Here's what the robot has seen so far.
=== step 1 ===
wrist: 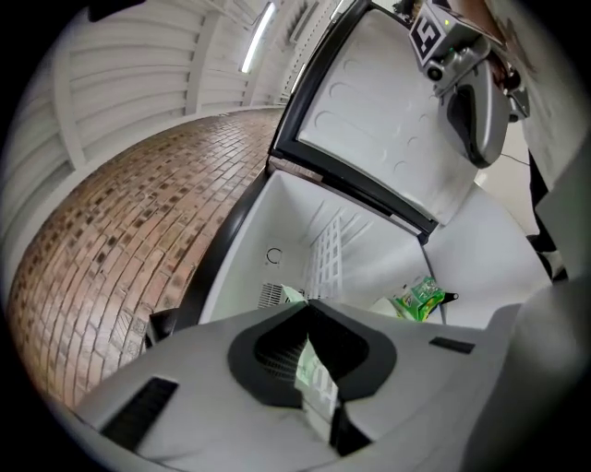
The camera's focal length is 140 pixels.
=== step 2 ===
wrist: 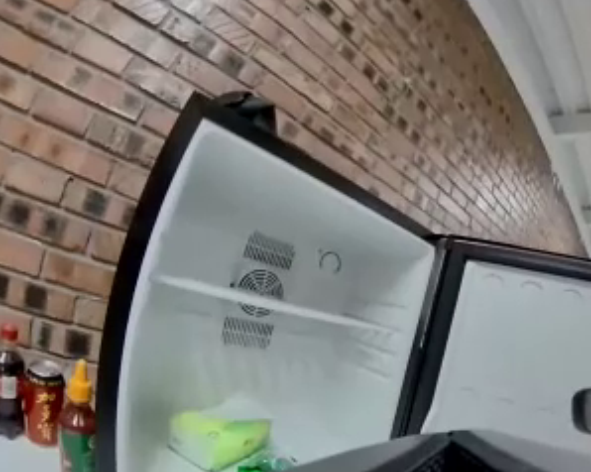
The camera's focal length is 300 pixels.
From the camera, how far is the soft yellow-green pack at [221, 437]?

14.6 inches

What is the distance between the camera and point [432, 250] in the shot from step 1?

11.7 inches

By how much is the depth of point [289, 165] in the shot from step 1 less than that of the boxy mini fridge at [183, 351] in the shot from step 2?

9.6 inches

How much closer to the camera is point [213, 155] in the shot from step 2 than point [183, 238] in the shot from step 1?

2.4 inches

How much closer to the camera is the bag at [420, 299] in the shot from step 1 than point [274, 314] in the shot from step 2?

12.5 inches

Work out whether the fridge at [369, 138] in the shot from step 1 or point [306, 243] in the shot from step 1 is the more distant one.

Point [306, 243] in the shot from step 1

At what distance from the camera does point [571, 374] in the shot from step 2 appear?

9.1 inches

